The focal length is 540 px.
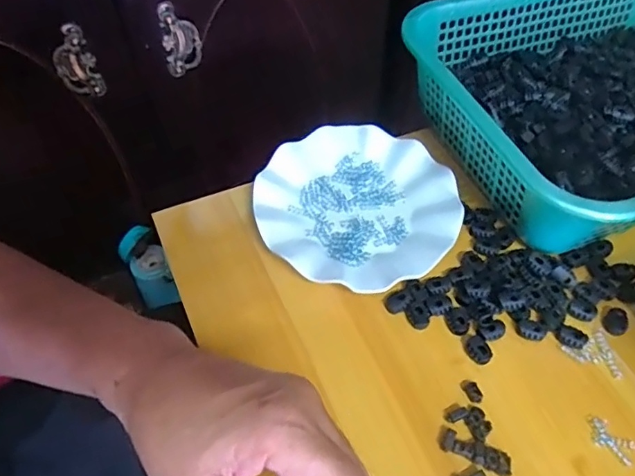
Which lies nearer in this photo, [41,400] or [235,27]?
[41,400]

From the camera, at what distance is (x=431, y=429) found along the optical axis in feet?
1.262

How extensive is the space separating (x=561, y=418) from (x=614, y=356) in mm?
74

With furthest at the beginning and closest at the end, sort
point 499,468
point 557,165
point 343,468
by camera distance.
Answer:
point 557,165 > point 499,468 > point 343,468

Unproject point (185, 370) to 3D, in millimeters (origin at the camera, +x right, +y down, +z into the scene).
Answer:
(-64, 65, 263)

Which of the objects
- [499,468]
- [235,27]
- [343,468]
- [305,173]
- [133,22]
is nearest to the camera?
[343,468]

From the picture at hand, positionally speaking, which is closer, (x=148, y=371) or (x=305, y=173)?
(x=148, y=371)

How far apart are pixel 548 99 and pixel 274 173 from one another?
27.8 centimetres

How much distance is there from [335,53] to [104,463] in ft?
1.791

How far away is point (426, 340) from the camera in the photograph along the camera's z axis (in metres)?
0.429

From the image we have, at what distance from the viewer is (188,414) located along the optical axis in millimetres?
242

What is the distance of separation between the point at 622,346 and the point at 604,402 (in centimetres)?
5.4

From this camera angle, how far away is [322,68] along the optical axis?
0.717 metres

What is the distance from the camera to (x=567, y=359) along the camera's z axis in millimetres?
417

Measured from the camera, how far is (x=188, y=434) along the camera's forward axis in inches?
9.43

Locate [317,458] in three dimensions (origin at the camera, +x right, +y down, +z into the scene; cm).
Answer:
(0.0, 9.5, 23.1)

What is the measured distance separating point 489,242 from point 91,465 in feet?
1.244

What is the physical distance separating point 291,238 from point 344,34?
0.356 m

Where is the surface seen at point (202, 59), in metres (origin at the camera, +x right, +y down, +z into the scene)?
(-0.136, -0.210, 0.635)

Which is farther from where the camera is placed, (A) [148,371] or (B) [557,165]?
(B) [557,165]

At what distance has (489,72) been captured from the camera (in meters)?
0.569

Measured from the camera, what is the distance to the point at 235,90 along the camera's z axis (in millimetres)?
683

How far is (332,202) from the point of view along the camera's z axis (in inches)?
19.83
